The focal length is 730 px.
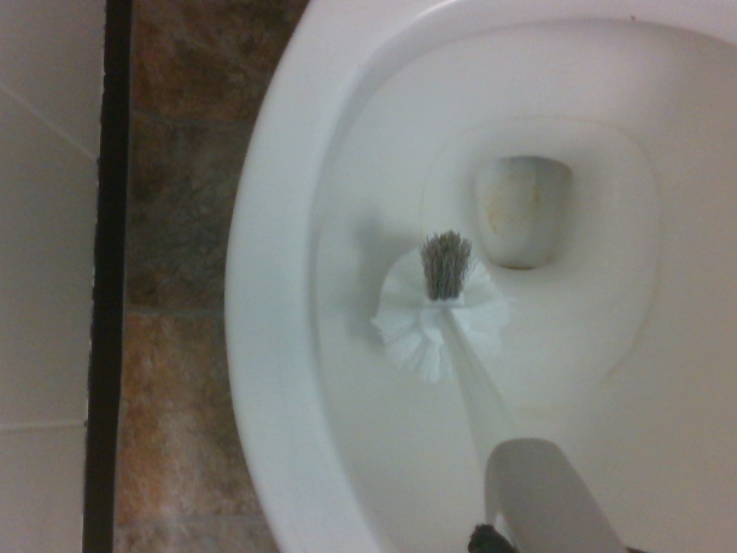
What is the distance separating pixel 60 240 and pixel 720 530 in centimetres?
51.3

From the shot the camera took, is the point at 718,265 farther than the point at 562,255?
No

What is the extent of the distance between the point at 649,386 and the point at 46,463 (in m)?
0.445

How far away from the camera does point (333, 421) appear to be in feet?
1.117

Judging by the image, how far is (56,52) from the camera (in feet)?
1.977

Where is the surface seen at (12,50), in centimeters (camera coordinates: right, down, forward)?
(-25.9, -16.5, 53.5)

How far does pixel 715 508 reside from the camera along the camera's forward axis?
1.362 ft

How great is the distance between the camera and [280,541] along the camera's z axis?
0.324 m

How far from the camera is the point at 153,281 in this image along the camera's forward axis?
0.728m

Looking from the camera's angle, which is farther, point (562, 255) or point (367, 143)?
point (562, 255)

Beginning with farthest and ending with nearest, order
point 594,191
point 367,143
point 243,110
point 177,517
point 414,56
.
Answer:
1. point 243,110
2. point 177,517
3. point 594,191
4. point 367,143
5. point 414,56

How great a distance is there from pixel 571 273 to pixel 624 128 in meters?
0.111

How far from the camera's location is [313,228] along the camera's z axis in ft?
1.151

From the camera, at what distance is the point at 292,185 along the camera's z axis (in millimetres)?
348

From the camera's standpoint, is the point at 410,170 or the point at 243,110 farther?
the point at 243,110

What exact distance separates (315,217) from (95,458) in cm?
41.9

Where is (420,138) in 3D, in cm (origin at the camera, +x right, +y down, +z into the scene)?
(3.4, -9.2, 48.6)

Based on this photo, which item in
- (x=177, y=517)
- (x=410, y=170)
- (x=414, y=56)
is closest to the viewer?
(x=414, y=56)

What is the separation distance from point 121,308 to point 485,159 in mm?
381

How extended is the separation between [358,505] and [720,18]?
305 mm

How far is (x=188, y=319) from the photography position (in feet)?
2.378

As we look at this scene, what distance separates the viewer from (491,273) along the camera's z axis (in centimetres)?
57.3

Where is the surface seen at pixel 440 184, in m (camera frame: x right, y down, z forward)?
(0.052, -0.067, 0.530)
